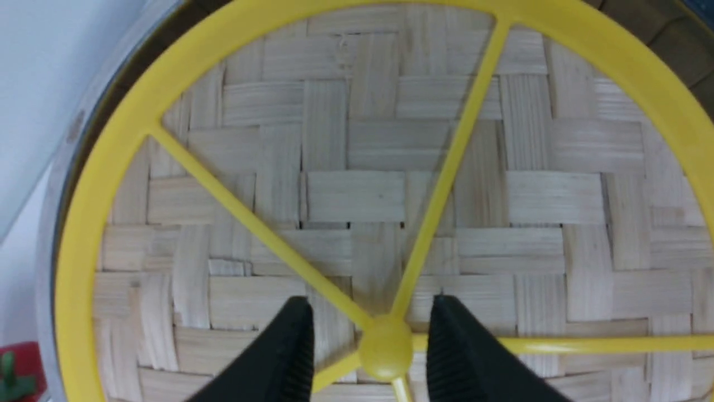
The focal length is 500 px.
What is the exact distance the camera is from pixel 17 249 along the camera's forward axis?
25.8cm

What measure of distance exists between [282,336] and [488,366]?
3.7 centimetres

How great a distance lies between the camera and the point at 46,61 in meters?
0.212

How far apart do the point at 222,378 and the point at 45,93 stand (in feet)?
0.652

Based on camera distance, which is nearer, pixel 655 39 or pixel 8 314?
pixel 655 39

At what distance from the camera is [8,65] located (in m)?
0.197

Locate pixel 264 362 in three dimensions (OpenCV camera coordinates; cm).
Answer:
(-1.6, 2.6, 8.5)

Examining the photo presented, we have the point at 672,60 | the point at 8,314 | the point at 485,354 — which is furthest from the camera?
the point at 8,314

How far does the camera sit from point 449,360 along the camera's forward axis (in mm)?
96

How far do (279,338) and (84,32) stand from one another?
0.638ft

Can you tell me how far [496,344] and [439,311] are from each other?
1.7 cm

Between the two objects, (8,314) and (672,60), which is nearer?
(672,60)

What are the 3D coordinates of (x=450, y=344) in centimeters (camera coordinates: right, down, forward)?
(1.7, 2.6, 9.6)

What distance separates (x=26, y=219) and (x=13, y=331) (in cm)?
6.0

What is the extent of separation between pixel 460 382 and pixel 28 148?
230mm

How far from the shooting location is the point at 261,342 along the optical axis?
9.2 cm

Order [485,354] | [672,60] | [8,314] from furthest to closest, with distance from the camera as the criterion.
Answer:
[8,314] > [672,60] > [485,354]

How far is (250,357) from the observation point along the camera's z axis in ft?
0.287

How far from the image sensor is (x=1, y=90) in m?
0.201

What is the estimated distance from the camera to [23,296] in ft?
0.871

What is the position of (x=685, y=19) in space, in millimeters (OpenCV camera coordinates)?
(105, -60, 162)

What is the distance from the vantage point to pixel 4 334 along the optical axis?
261 mm
